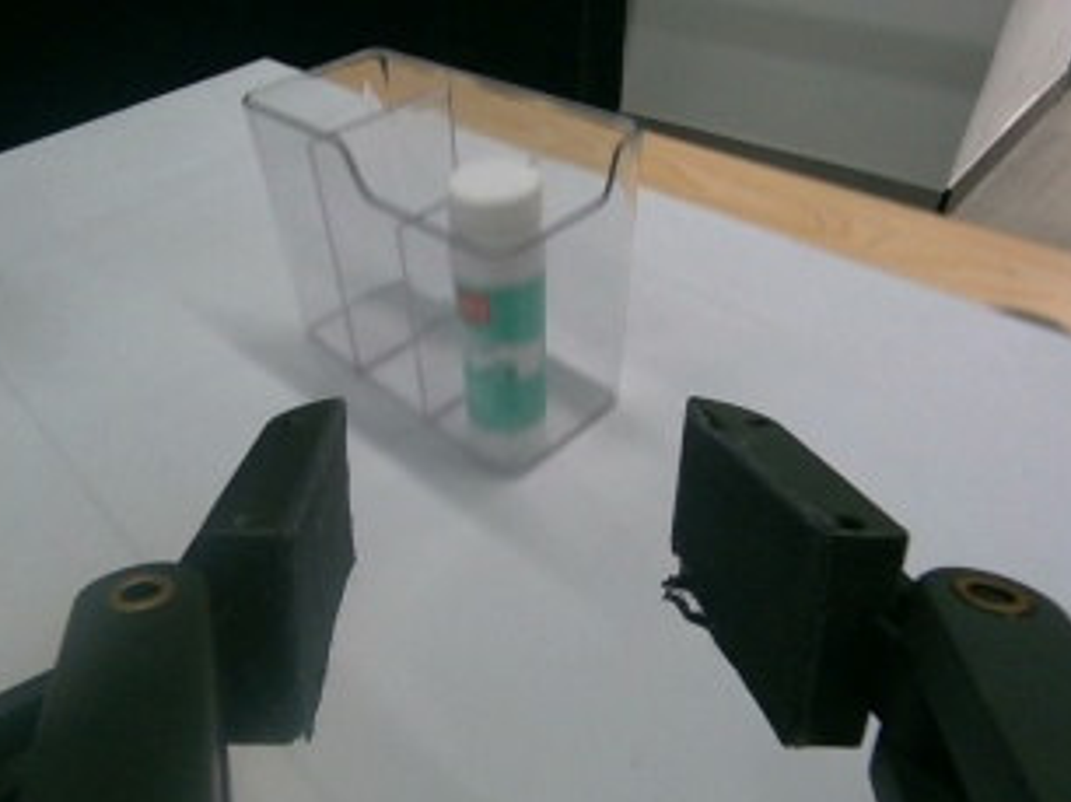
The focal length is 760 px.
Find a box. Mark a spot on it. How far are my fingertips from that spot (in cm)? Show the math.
Where the fingertips would meet: pixel (506, 460), depth: about 11.2 cm
Box: pixel (355, 222), depth: about 24.6 cm
Forward = object depth - fingertip depth = 24.6 - 11.2 = 13.4 cm
Right of the fingertips: about -3.8 cm
Down from the fingertips: about -6.9 cm
Total distance = sqrt(forward^2 + right^2 + down^2) = sqrt(13.4^2 + (-3.8)^2 + (-6.9)^2) = 15.5 cm
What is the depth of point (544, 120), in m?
0.25
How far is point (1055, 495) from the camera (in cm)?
23.3
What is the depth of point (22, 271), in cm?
39.1
